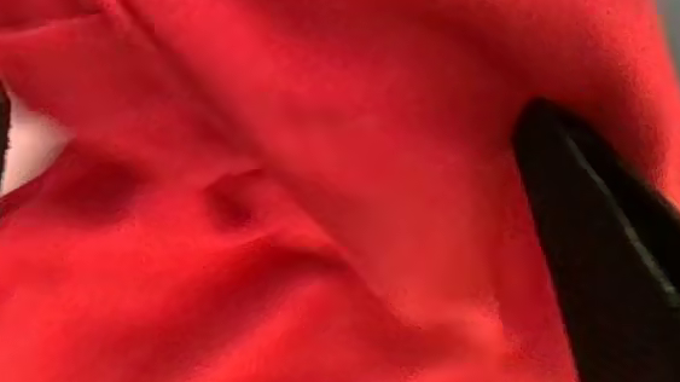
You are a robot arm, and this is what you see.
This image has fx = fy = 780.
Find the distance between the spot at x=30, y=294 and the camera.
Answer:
17.8 centimetres
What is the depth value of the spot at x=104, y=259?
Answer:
18.2 centimetres
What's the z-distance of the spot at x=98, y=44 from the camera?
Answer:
16.5 centimetres
